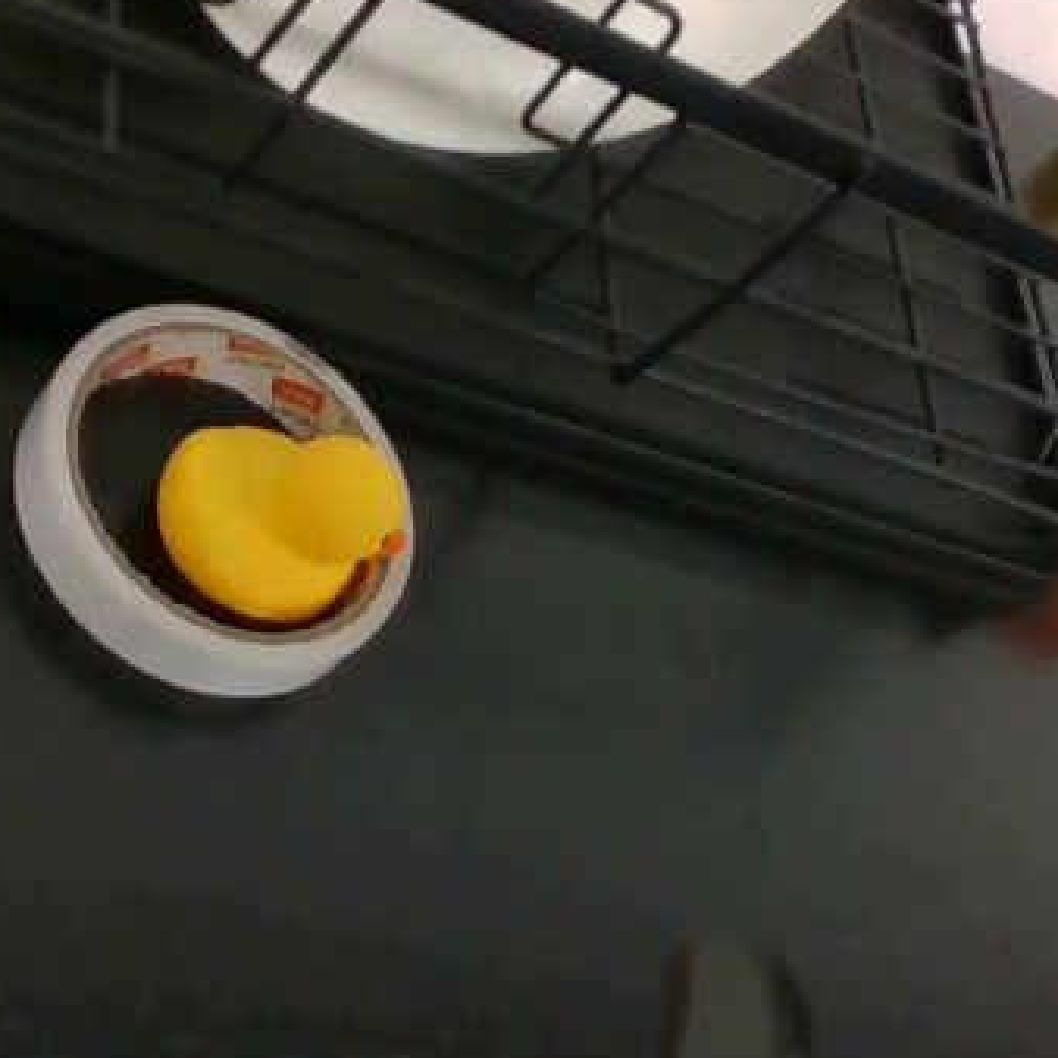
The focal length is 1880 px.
Input: Looking at the picture, what's the actual width of the yellow duck, in m?
Output: Approximately 0.057 m.
